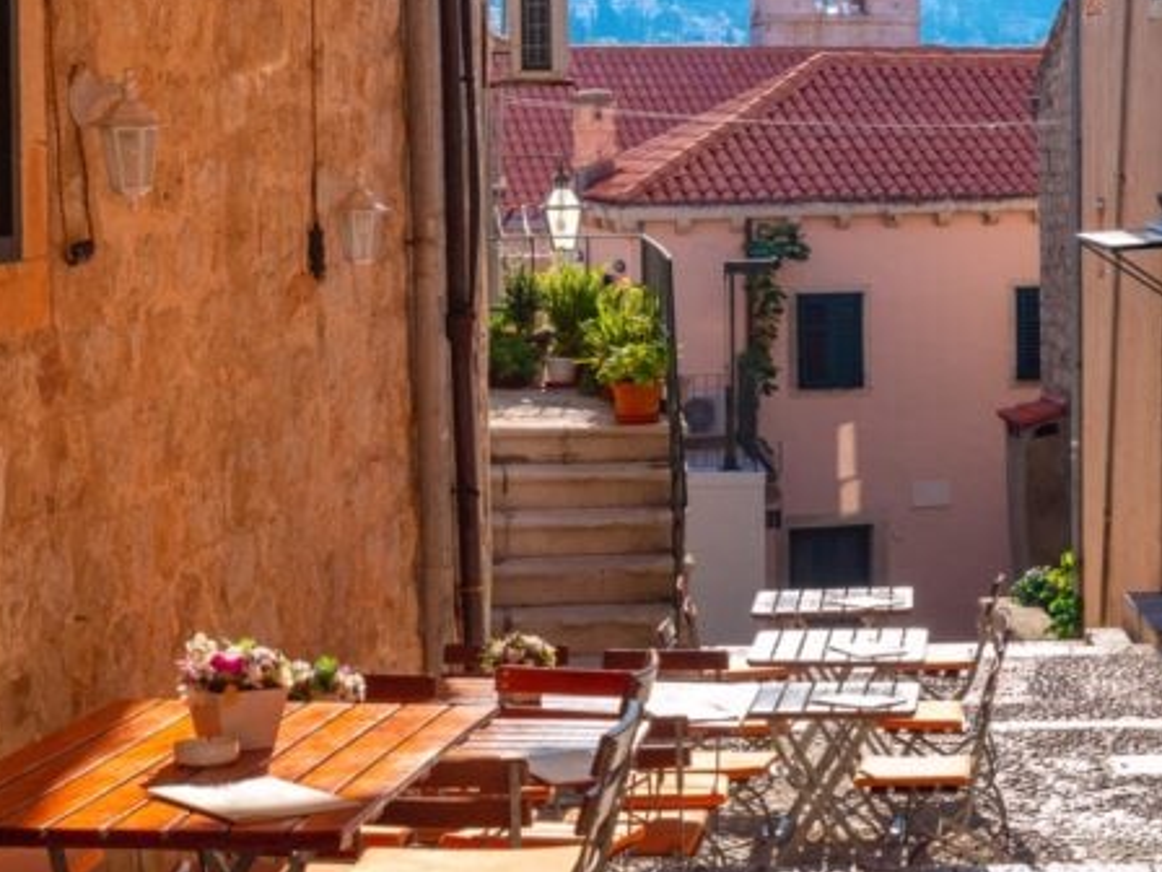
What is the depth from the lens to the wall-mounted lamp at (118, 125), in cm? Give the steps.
Edges: (79, 65), (149, 193)
Real span parallel to the image plane: about 32.7 cm
Span in the image = sqrt((149 - 79)^2 + (193 - 65)^2) = 146 px
Focal length: about 3100 px
Depth = focal length * real span / span in the image = 3100 * 32.7 / 146 = 694.3 cm
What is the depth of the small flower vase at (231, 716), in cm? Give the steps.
Edges: (186, 703), (287, 703)
Real span parallel to the image plane: about 17.4 cm
Span in the image = 287 - 186 = 101 px
Depth = focal length * real span / span in the image = 3100 * 17.4 / 101 = 534.1 cm
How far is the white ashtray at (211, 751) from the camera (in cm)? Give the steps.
Edges: (173, 752), (241, 752)
Real span parallel to the image plane: about 11.6 cm
Span in the image = 241 - 173 = 68 px
Depth = focal length * real span / span in the image = 3100 * 11.6 / 68 = 528.8 cm
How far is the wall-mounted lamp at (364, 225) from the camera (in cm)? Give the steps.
Edges: (362, 187), (362, 264)
Real span parallel to the image plane: about 23.5 cm
Span in the image = 264 - 187 = 77 px
Depth = focal length * real span / span in the image = 3100 * 23.5 / 77 = 946.1 cm
